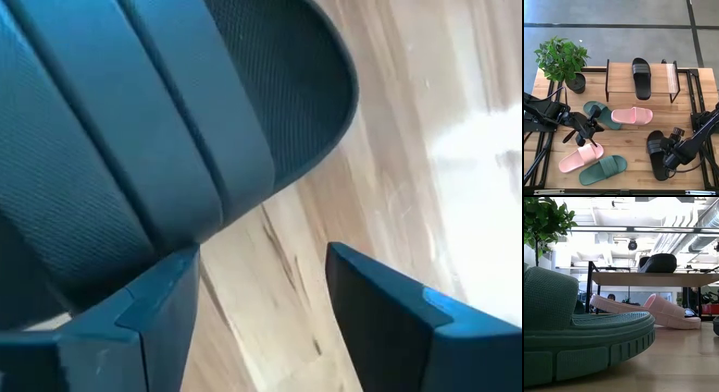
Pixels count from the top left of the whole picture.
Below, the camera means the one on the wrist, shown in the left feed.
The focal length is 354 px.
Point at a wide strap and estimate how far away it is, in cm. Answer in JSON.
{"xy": [95, 120], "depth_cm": 9.2}
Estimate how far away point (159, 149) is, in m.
0.102
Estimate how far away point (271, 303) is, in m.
0.172
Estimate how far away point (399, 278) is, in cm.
8.0
